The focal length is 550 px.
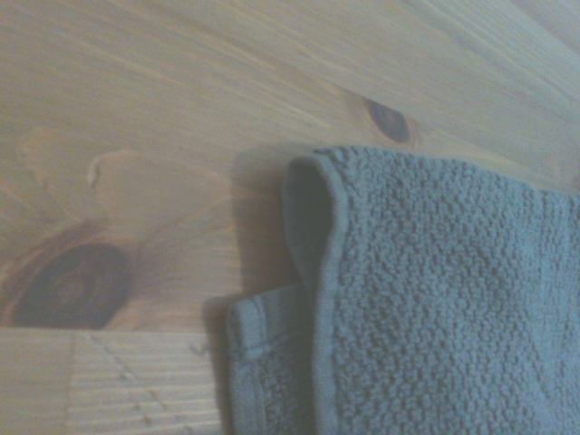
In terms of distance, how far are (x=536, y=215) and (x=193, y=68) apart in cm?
15.9

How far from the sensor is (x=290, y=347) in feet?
0.511

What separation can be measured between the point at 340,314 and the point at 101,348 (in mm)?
65

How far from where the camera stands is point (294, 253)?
0.557 feet

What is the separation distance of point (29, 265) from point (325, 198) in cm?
8.3

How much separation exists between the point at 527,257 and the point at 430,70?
3.74 inches

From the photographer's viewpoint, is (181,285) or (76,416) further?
(181,285)

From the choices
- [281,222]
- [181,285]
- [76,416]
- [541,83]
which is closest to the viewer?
[76,416]

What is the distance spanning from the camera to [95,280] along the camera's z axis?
133 millimetres

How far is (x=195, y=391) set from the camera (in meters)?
0.144

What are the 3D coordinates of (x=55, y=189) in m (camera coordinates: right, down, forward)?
(-0.055, -0.008, 0.131)

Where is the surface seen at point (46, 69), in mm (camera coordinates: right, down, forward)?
(-59, -38, 136)

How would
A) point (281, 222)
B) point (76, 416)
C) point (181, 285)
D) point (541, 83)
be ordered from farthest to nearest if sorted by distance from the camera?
point (541, 83) → point (281, 222) → point (181, 285) → point (76, 416)

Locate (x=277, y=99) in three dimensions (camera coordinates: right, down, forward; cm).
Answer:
(-0.3, -4.2, 18.5)

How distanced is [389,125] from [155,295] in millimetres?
126

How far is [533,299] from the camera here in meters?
0.215

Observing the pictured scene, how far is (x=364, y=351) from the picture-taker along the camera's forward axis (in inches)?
6.23

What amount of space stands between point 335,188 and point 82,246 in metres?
0.071

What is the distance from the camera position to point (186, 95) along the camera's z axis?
6.33 inches

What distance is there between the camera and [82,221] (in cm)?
13.3

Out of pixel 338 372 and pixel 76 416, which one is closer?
pixel 76 416

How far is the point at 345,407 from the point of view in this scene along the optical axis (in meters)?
0.151

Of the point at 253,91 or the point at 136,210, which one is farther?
the point at 253,91
